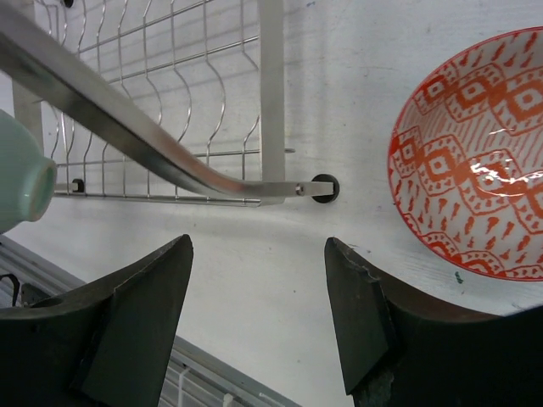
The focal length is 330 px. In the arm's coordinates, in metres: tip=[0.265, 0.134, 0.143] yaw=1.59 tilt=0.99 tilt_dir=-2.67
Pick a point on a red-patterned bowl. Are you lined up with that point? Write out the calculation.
Red-patterned bowl: pixel (475, 195)
Going straight down, the gripper lands at: (356, 225)
Gap right in the image ≈ 0.079 m
Gap up in the image ≈ 0.023 m
Image right, in the arm's axes = (cos(yaw), sin(yaw)) = (cos(1.59), sin(1.59)) = (-0.019, 1.000)
Image up, in the arm's axes = (-sin(yaw), cos(yaw)) = (-1.000, -0.019)
Move = gap right × image right + gap up × image up = 0.079 × (-0.019, 1.000) + 0.023 × (-1.000, -0.019) = (-0.025, 0.079) m
Target = tip + move = (0.265, 0.134) + (-0.025, 0.079) = (0.240, 0.213) m
Length of the move = √((-0.025)² + 0.079²) = 0.083 m
Lined up (within 0.02 m)? 0.083 ≥ 0.02, so no
